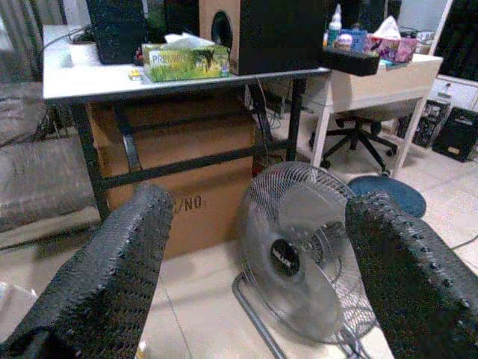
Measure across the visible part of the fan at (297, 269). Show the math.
Actual span ~ 53.2 cm
Edge pixels: (279, 164), (310, 340)
Span in the image = sqrt((310 - 279)**2 + (340 - 164)**2) = 179 px
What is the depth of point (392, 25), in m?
1.049
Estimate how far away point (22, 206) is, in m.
0.789
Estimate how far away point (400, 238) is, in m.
0.073
